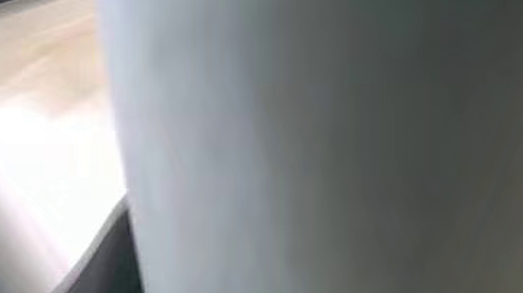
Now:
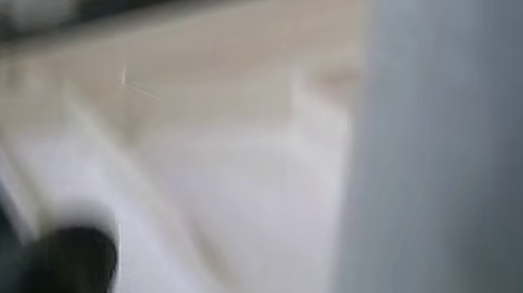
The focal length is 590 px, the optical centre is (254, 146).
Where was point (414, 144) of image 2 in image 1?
moved
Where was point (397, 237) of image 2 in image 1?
moved
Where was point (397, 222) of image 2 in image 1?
moved
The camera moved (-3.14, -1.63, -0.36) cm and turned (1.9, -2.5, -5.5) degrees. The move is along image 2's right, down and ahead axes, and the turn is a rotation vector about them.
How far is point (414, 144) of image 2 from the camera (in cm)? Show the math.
Same point in image 1: it moved, so can't triangulate
Depth ≈ 4.0 cm
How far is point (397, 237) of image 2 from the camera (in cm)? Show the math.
Same point in image 1: it moved, so can't triangulate
Depth ≈ 4.4 cm
